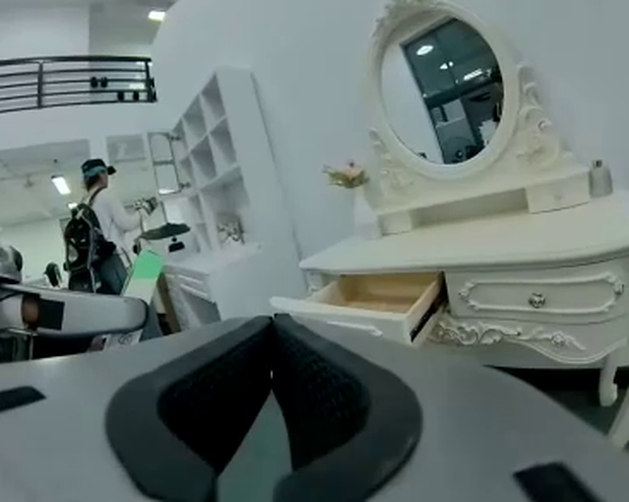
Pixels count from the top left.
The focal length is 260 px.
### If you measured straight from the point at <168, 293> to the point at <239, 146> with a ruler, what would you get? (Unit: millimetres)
1334 millimetres

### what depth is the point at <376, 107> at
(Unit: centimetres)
91.9 centimetres

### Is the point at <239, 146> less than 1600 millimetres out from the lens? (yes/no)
yes

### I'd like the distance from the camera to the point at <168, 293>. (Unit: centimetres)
189.7 centimetres

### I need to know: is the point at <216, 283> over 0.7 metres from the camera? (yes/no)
yes

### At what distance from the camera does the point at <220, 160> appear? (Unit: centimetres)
148.3 centimetres

